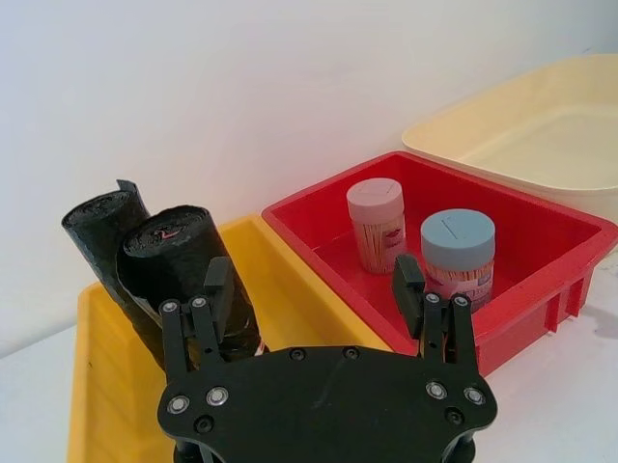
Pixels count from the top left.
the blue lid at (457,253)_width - 0.050m.
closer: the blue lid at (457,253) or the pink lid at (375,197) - The blue lid.
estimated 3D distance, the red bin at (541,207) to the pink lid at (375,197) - 0.140m.
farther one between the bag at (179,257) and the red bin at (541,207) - The red bin.
